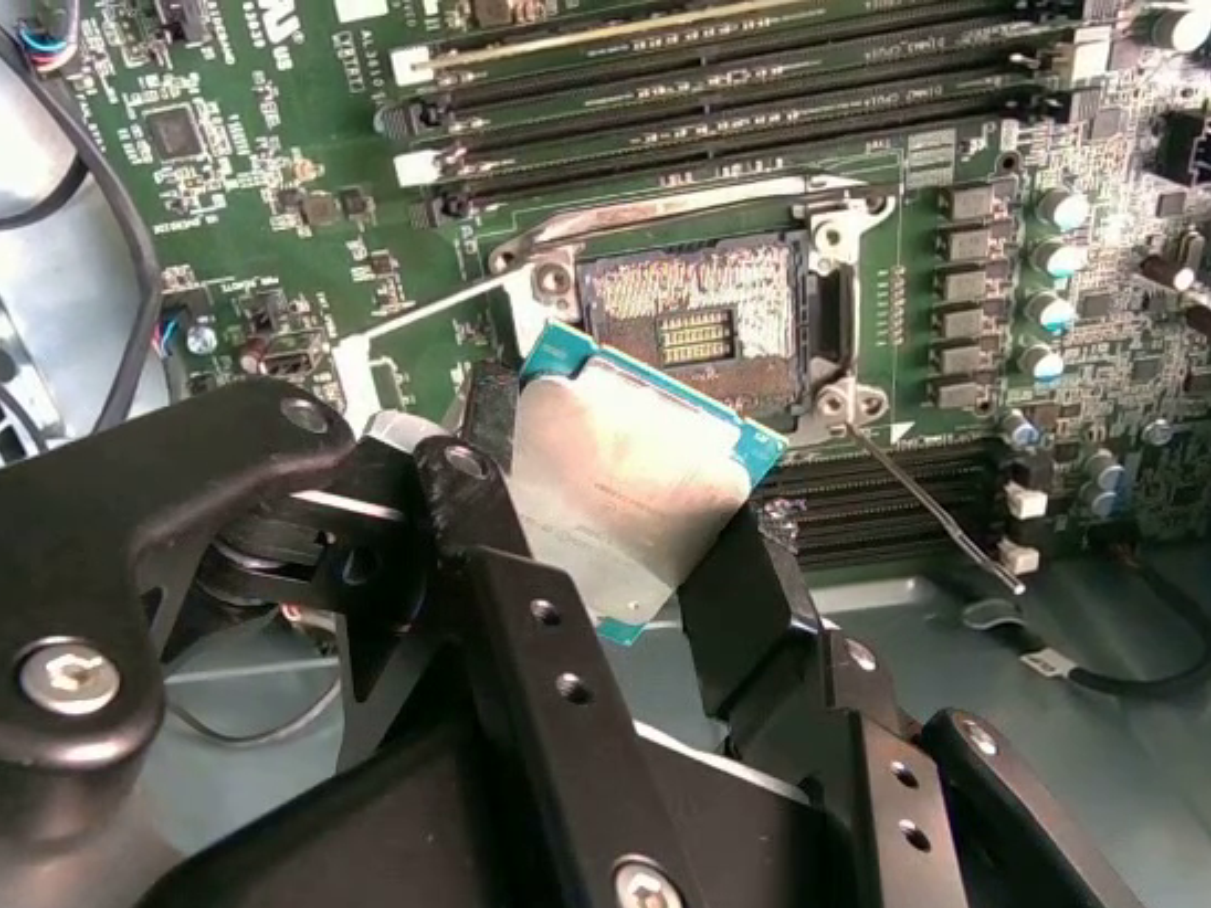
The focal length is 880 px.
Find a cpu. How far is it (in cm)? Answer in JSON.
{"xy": [617, 498], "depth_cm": 14.6}
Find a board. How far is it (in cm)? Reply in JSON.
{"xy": [299, 133], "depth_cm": 21.2}
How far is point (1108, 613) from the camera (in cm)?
25.3
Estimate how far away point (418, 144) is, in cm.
20.3
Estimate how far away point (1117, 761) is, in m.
0.216
